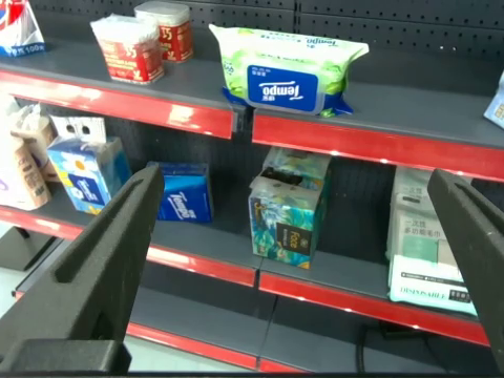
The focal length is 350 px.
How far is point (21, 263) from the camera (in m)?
1.392
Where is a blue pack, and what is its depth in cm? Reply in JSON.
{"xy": [185, 206], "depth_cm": 83.0}
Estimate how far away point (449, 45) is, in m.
0.632
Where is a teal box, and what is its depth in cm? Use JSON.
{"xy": [89, 163], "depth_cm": 75.7}
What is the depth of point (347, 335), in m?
1.009
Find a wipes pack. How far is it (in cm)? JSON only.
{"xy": [286, 68], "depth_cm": 44.0}
